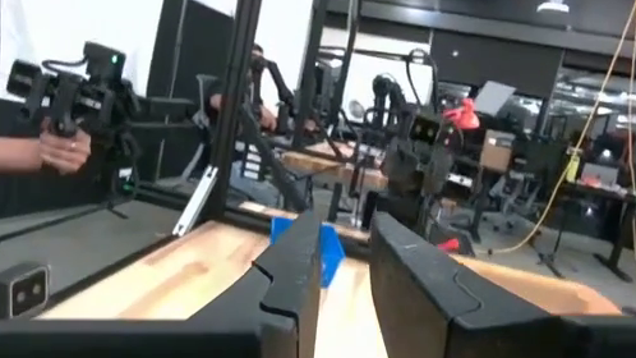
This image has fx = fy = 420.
1. Please compare the spot at pixel (206, 56) and the spot at pixel (249, 209) and say which is nearer to the camera.
the spot at pixel (249, 209)
2. Which one is more in the foreground, the spot at pixel (538, 13) or the spot at pixel (464, 161)?
the spot at pixel (464, 161)
3. In the actual world, the spot at pixel (249, 209) is how far from the spot at pixel (464, 161)? [feet]
1.7 feet
4. what is distance of the spot at pixel (603, 280) to the camera
[feet]
11.8 feet
5. How far does the spot at pixel (603, 280) sit from the spot at pixel (577, 205)? [feet]
3.1 feet
